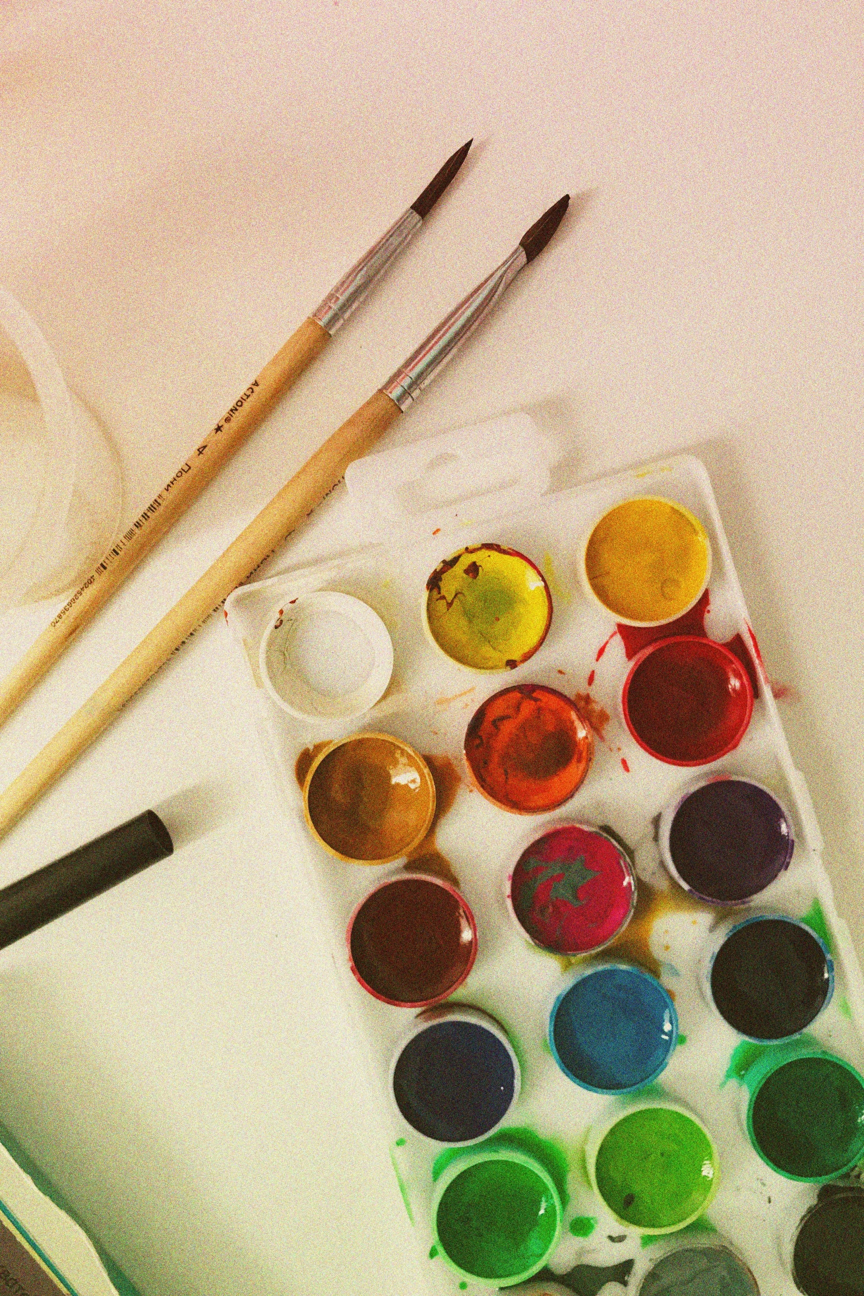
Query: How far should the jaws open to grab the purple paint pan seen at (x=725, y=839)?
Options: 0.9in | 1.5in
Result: 0.9in
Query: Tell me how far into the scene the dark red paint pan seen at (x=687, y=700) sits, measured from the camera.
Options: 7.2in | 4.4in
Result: 7.2in
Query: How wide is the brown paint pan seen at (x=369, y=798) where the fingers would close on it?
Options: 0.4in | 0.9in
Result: 0.9in
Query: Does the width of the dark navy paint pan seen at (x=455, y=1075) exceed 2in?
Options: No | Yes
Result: No
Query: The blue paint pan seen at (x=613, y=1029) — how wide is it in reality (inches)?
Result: 0.9in
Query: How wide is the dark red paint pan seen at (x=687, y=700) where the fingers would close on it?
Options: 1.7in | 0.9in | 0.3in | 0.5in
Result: 0.9in
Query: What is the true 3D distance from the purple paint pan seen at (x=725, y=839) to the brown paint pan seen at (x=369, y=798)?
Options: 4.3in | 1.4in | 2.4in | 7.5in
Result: 2.4in
